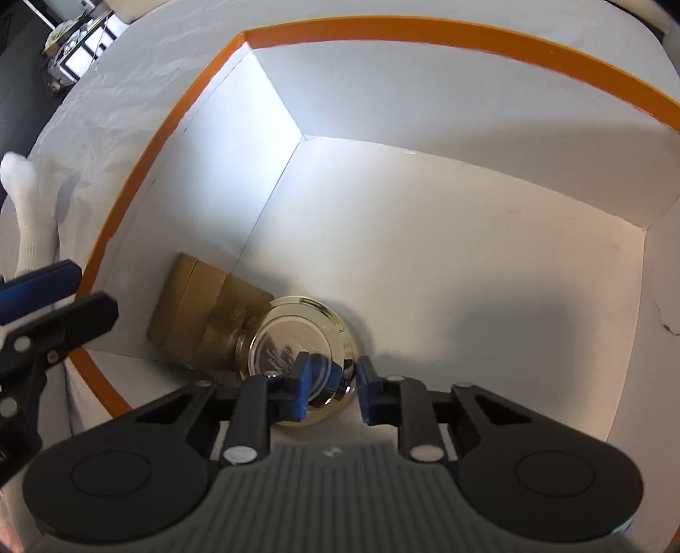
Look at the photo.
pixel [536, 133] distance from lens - 5.8 inches
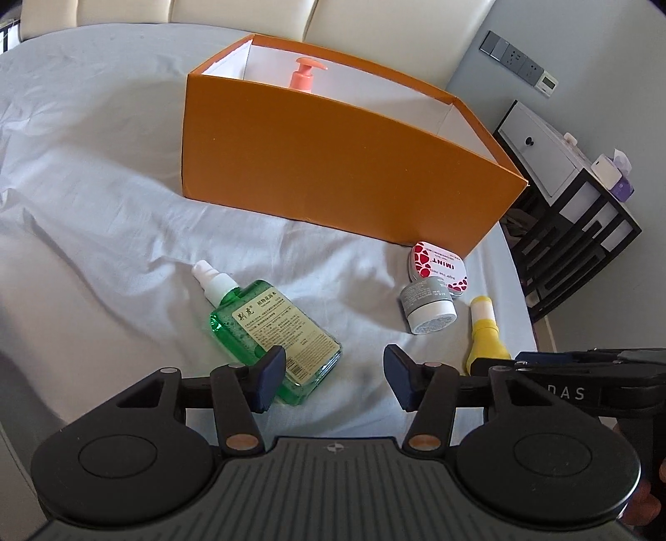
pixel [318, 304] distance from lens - 9.5 inches
